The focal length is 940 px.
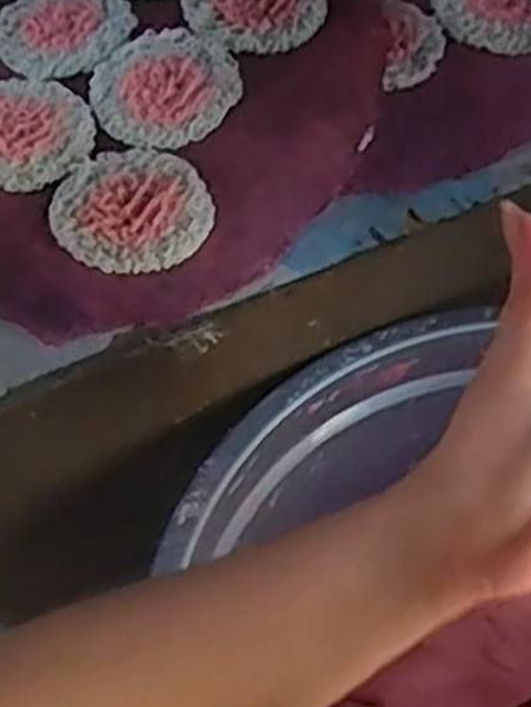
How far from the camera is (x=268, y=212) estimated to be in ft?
1.541

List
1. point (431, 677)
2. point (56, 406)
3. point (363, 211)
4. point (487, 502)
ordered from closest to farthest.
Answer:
point (487, 502) < point (56, 406) < point (363, 211) < point (431, 677)

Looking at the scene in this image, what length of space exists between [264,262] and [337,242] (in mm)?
40

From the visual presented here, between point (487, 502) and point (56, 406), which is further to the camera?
point (56, 406)

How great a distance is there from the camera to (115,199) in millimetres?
469

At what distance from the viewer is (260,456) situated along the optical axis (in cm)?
48.9

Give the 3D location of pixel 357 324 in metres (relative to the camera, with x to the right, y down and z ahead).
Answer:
(0.049, -0.015, 0.503)

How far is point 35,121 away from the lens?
49.6 cm

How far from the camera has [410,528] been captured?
30.2 centimetres

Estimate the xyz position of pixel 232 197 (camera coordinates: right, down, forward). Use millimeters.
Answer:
(-17, -79, 478)

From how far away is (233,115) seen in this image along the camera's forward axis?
0.509 meters

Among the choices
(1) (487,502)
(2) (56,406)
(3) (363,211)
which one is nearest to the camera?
(1) (487,502)

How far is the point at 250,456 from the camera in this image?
481mm

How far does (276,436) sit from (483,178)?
0.172 m

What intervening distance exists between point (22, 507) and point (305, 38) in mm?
304

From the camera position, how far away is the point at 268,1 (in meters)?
0.550

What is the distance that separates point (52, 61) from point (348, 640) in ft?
1.227

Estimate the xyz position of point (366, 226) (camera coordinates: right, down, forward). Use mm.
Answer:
(50, -64, 476)

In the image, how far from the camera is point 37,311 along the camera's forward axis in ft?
1.437

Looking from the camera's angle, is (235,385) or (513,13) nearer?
(235,385)

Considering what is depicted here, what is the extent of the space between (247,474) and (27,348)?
13.4 cm

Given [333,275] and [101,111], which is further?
[101,111]

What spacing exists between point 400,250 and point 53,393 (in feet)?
0.604
